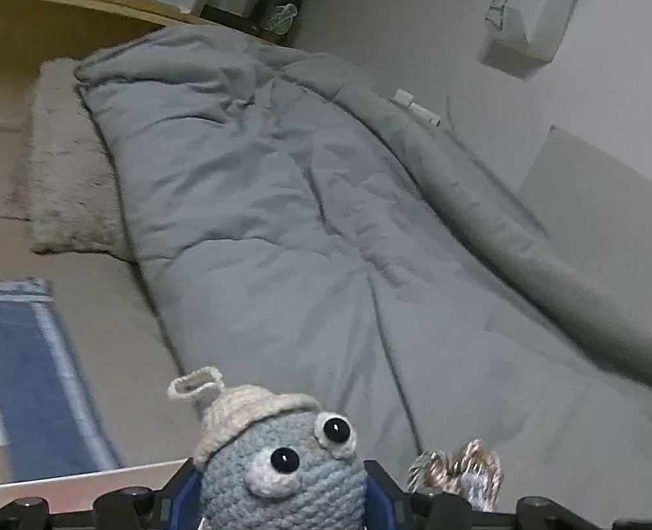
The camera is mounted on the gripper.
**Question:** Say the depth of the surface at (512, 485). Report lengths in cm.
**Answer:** 28

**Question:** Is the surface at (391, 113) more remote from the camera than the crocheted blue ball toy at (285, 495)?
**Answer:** Yep.

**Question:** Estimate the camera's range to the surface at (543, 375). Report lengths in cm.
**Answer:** 37

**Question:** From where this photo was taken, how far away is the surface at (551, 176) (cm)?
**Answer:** 78

